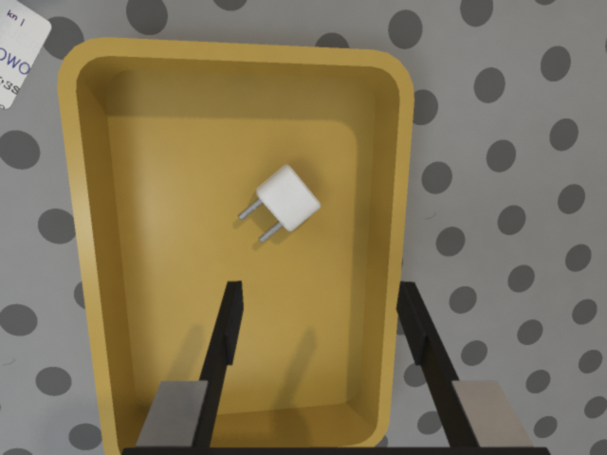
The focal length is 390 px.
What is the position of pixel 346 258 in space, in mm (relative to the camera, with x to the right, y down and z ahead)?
(29, 21, 261)

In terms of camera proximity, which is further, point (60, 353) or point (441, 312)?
point (441, 312)

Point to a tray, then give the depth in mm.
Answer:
(184, 236), 242 mm

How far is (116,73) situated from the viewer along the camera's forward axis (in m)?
0.214

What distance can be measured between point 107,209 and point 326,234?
0.132 metres

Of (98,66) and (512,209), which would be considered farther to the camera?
(512,209)

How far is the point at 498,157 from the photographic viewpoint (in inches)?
10.38

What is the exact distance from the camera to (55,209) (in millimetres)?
230

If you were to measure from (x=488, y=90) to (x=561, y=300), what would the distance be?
173 millimetres

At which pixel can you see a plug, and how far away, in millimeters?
[284, 201], 224 millimeters

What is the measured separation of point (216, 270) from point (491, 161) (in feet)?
0.654

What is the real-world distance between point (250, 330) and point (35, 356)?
13.9cm

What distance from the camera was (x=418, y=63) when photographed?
0.241 metres

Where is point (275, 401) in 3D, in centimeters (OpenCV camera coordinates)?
(-2.0, 12.6, 28.0)

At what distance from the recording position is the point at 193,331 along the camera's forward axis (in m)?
0.258

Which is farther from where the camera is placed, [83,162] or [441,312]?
[441,312]

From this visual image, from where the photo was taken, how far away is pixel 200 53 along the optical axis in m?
0.184

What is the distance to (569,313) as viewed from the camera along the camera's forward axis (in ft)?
0.993

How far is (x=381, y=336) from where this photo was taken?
238mm
